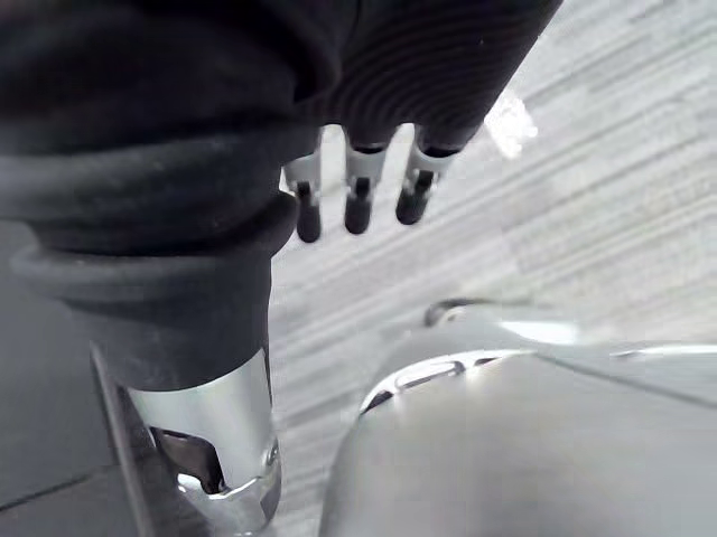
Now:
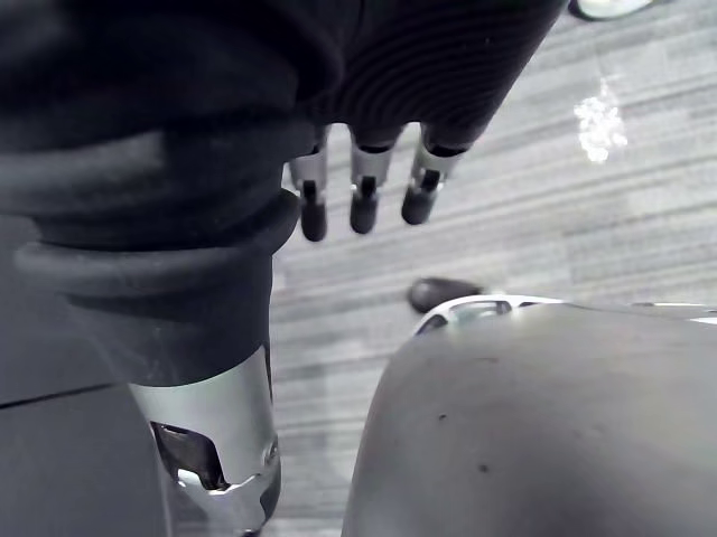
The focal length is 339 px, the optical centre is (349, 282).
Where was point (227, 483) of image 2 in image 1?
on the gripper
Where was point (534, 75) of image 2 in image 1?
hidden
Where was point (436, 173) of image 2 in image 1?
on the gripper
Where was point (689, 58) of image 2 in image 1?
[575, 40]
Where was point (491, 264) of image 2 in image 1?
[442, 274]
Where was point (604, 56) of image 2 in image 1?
hidden
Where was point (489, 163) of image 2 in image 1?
hidden
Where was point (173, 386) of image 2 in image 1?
on the gripper
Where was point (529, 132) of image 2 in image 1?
hidden
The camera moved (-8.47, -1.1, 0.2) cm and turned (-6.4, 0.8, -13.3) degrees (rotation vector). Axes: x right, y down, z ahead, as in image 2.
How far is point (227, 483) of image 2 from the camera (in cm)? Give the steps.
In image 1: it moves with the camera, so can't triangulate
Estimated depth ≈ 7.0 cm
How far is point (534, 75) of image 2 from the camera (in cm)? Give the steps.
In image 1: hidden, so can't triangulate
Estimated depth ≈ 59.7 cm
